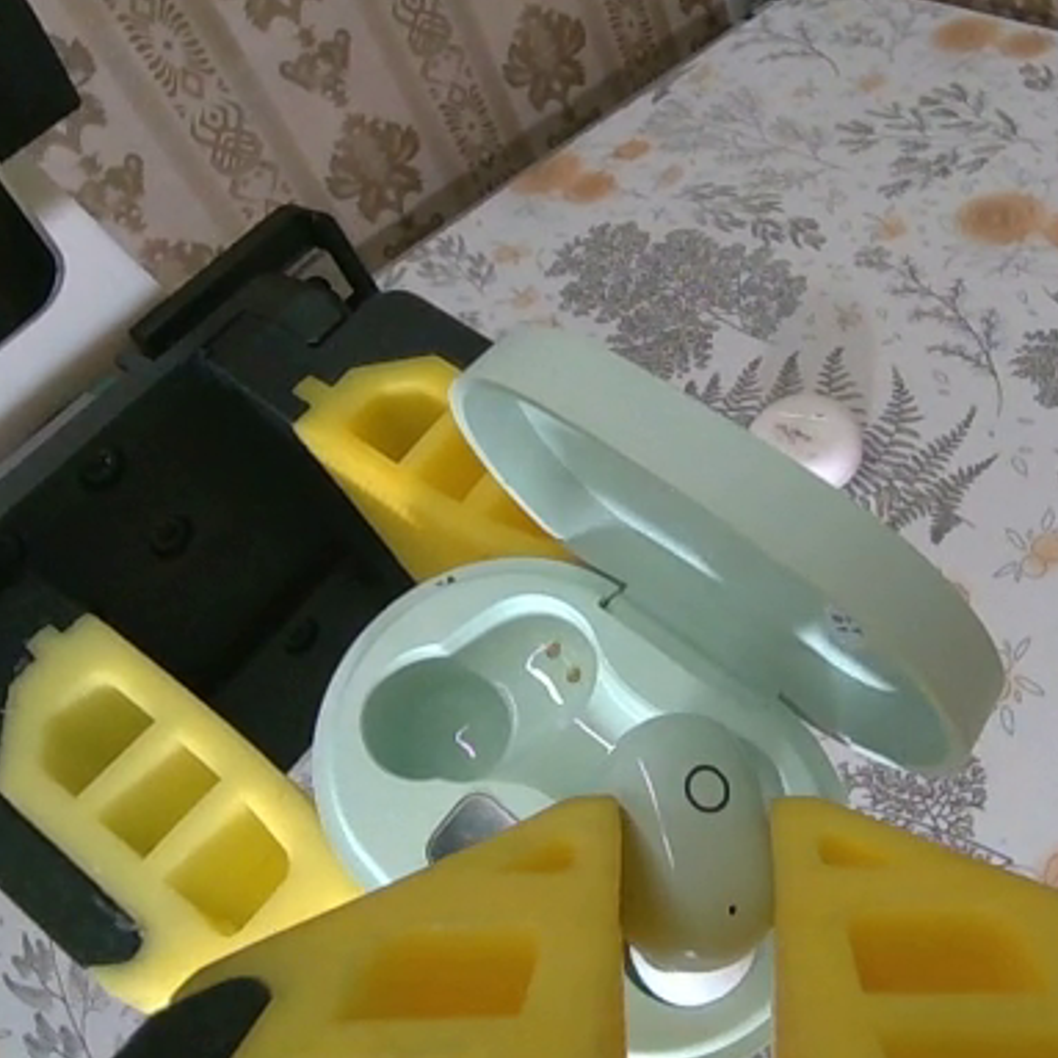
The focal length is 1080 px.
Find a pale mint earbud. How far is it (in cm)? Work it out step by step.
Pixel: (683, 777)
Edges: (674, 717), (711, 971)
Size in the image = √((711 − 674)² + (971 − 717)²) = 257 px
Real size ≈ 2.1 cm
Depth = focal length × real size / size in the image = 1080 × 2.1 / 257 = 8.8 cm
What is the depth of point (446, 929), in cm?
7.1
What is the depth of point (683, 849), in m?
0.088
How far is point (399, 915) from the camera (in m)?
0.071
